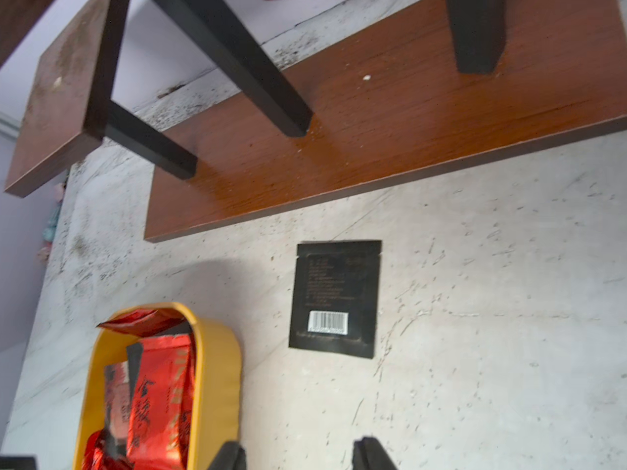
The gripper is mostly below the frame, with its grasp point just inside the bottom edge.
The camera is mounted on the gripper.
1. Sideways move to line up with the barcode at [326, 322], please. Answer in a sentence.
It's 0.023 m right.
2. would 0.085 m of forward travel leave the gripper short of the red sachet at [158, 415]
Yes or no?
yes
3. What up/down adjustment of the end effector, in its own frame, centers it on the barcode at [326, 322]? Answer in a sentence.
The up/down offset of the barcode at [326, 322] from the tool axis, in the gripper frame, is 0.073 m down.
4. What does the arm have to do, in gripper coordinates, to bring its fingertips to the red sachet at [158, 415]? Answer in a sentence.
It's 0.107 m left, 0.121 m down and 0.117 m forward in the gripper's frame.
